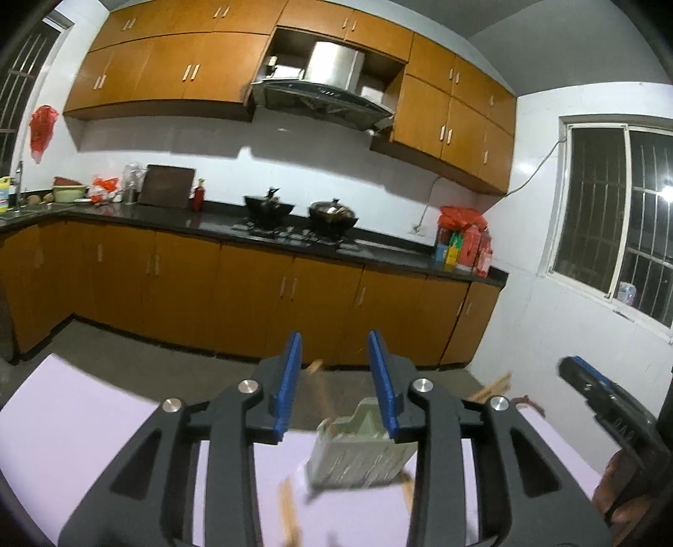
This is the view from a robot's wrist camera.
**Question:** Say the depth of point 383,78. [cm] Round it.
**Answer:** 157 centimeters.

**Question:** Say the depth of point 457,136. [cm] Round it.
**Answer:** 151 centimeters.

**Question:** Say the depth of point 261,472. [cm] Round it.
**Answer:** 29 centimeters.

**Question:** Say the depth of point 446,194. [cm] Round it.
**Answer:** 203 centimeters.

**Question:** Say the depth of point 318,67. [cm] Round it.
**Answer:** 125 centimeters.

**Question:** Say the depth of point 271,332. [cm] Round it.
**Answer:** 142 centimeters.

